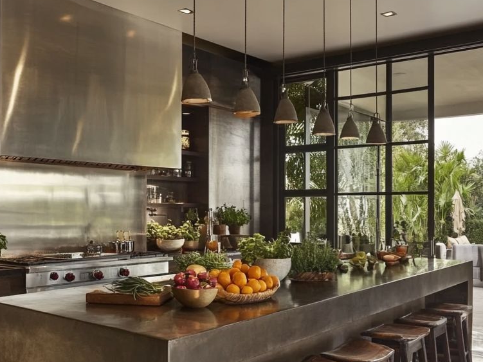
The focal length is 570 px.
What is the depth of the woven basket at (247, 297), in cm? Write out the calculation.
Endpoints: (215, 297), (274, 294)
Physical size: about 26.6 cm
Size in pixels = sqrt((274 - 215)^2 + (297 - 294)^2) = 59 px
Depth = focal length * physical size / size in pixels = 570 * 26.6 / 59 = 257.0 cm
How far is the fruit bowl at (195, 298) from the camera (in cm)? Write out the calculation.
Endpoints: (172, 292), (217, 293)
Physical size: about 20.1 cm
Size in pixels = sqrt((217 - 172)^2 + (293 - 292)^2) = 45 px
Depth = focal length * physical size / size in pixels = 570 * 20.1 / 45 = 254.6 cm
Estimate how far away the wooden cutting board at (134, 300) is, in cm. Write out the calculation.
Endpoints: (85, 298), (172, 296)
Physical size: about 39.9 cm
Size in pixels = sqrt((172 - 85)^2 + (298 - 296)^2) = 87 px
Depth = focal length * physical size / size in pixels = 570 * 39.9 / 87 = 261.4 cm
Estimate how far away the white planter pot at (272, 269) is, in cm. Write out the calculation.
Endpoints: (255, 264), (291, 263)
Physical size: about 20.5 cm
Size in pixels = sqrt((291 - 255)^2 + (264 - 263)^2) = 36 px
Depth = focal length * physical size / size in pixels = 570 * 20.5 / 36 = 324.6 cm
